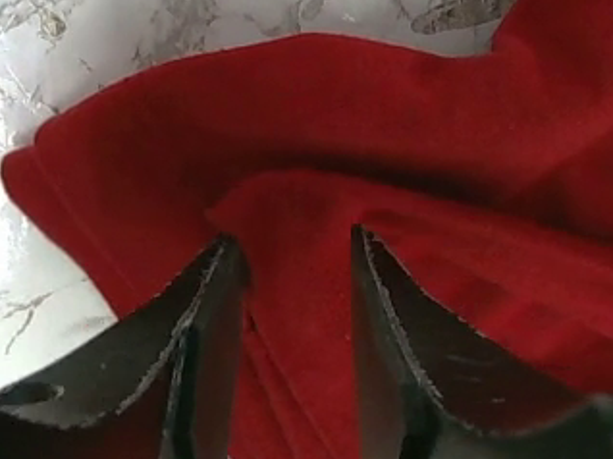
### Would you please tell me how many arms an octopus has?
An octopus has eight arms.

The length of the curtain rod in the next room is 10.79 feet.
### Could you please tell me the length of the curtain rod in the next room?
10.79 feet

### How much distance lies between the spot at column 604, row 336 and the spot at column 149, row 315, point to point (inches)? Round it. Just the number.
5

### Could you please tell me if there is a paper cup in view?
No, there isn't.

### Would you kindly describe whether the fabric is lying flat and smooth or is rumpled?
The fabric is rumpled, with loose folds across it.

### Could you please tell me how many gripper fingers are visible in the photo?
Two fingers

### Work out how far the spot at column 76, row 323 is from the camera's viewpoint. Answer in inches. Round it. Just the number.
7

